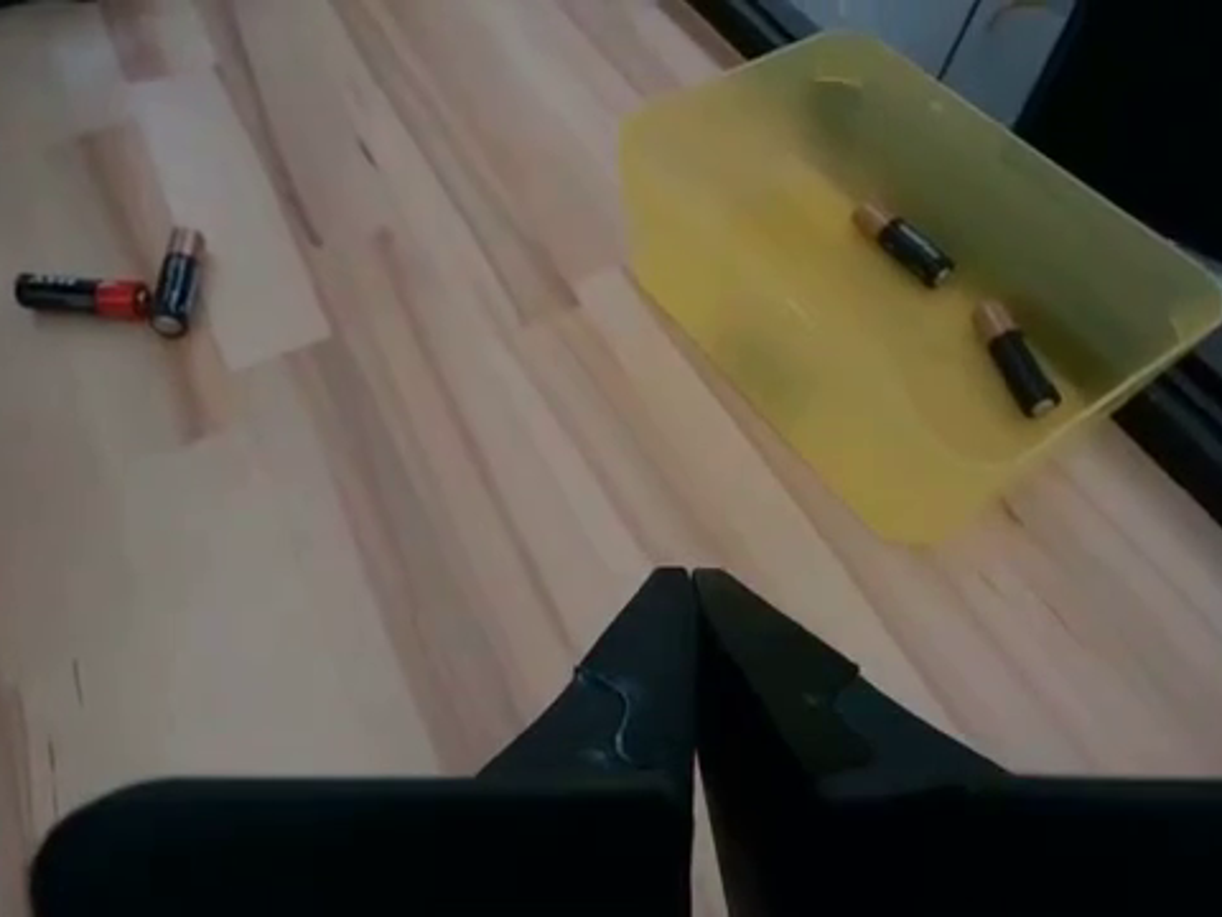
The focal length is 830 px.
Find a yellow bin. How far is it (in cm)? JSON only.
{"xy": [905, 317], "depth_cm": 33.7}
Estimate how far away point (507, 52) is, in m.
0.432
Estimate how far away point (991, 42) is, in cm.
187.1
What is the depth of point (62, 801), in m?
0.235
